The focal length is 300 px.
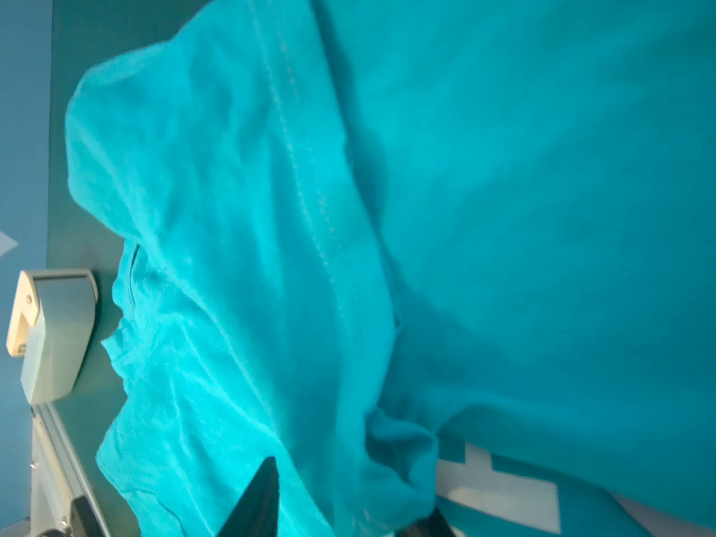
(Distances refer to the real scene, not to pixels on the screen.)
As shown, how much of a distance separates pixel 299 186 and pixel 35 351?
299mm

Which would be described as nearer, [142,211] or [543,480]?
[543,480]

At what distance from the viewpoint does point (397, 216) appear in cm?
8.2

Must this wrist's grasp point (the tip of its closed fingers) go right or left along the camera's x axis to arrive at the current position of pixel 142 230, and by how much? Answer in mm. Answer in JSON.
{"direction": "left", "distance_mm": 66}

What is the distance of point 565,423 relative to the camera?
7.1 centimetres

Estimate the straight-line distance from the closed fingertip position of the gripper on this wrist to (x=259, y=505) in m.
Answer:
0.029

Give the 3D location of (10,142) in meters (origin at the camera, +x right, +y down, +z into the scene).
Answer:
(-0.351, -0.119, 0.279)

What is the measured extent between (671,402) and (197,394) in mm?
169

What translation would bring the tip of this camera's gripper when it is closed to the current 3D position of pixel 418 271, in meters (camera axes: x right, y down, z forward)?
(0.024, -0.053, -0.010)

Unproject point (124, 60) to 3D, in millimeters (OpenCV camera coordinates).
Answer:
(-86, -71, 106)

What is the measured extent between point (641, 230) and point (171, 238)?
0.120m

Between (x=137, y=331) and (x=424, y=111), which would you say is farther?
(x=137, y=331)

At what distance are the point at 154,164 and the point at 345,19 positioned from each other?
72 mm

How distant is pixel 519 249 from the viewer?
0.235ft

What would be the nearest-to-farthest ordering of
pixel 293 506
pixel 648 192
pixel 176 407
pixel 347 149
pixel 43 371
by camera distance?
pixel 648 192, pixel 347 149, pixel 293 506, pixel 176 407, pixel 43 371

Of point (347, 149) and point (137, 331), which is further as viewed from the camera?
point (137, 331)

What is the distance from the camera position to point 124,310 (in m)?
0.195

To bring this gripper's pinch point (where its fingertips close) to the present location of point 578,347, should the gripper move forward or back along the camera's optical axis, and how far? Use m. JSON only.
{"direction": "back", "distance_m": 0.022}

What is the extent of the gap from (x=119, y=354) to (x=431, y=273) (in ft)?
0.740

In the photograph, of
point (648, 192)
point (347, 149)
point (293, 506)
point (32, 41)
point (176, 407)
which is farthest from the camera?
point (32, 41)

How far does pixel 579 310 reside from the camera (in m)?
0.069

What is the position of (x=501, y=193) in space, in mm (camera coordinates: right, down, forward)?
(32, -16, 72)

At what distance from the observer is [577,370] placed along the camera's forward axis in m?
0.070

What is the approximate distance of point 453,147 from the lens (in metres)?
0.075

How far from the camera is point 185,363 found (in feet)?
0.484

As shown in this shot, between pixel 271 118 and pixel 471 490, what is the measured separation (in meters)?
0.114

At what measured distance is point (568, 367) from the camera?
2.79 inches
